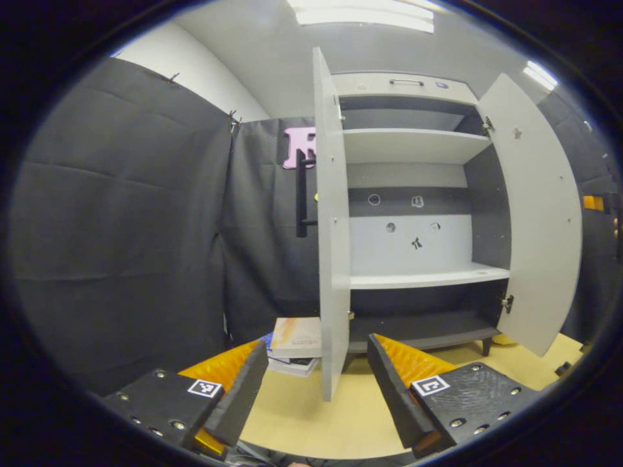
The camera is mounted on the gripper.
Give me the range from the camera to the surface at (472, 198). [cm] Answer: Roughly 63.8 cm from the viewpoint.
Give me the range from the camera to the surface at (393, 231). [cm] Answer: Roughly 74.6 cm from the viewpoint.
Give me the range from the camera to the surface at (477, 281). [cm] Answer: Roughly 40.8 cm from the viewpoint.
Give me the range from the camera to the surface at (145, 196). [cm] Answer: Roughly 60.3 cm from the viewpoint.
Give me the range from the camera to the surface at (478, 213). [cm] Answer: Roughly 59.9 cm from the viewpoint.
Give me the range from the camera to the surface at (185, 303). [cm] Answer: Roughly 73.1 cm from the viewpoint.
